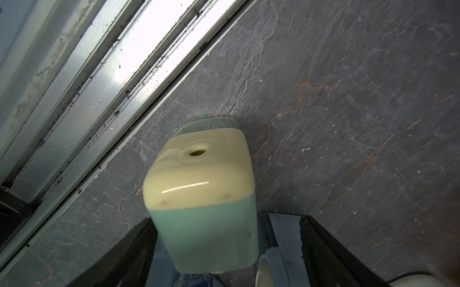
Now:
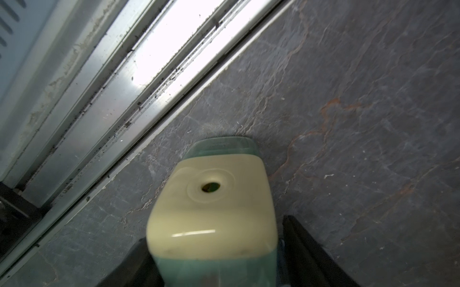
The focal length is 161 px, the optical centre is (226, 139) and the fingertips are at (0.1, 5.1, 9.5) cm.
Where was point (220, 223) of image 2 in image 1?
[206, 174]
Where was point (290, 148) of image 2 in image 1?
[270, 126]
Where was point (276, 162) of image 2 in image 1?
[259, 140]
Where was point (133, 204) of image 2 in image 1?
[126, 191]
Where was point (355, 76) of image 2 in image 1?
[321, 57]
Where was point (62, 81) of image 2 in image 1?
[49, 71]
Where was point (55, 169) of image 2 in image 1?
[45, 162]
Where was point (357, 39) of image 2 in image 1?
[321, 24]
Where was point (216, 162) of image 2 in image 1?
[202, 135]
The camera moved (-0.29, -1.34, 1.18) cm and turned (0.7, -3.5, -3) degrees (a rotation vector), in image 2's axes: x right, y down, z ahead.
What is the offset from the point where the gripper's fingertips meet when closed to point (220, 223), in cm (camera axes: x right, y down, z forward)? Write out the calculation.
Match in image 1: (206, 174)
Lens distortion: small
With the camera's turn undone = (206, 174) rotated by (-0.7, 3.5, 3) degrees = (214, 175)
Shift in y = 175 − 223 = -48 px
Pixels from centre = 175 − 139 = 36 px
Depth = (focal length × move down − pixels from centre × move ahead) ÷ shift = (161 × (-1.34) − 36 × 1.18) ÷ (-48) = (-215.74 − 42.48) ÷ (-48) = -258.22 ÷ (-48) = 5.4 cm
Right of the camera ≈ -0.2 cm
Down from the camera ≈ 2.6 cm
Offset = (right, down, depth) − fingertips = (-0.2, 2.6, 5.4) − (0.1, 5.1, 9.5) = (-0.3, -2.5, -4.1) cm
Between the fingers? no
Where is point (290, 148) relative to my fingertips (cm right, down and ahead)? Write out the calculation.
Match in image 1: (270, 126)
Lens distortion: small, but non-square pixels can throw off triangulation
Depth by eye ≈ 12.9 cm
Right of the camera = (x − centre x) × depth ÷ focal length = (290 − 226) × 12.9 ÷ 161 = 5.1 cm
Down from the camera = (y − centre y) × depth ÷ focal length = (148 − 139) × 12.9 ÷ 161 = 0.7 cm
Offset = (right, down, depth) − fingertips = (5.1, 0.7, 12.9) − (0.1, 5.1, 9.5) = (5.0, -4.4, 3.4) cm
Between the fingers? no
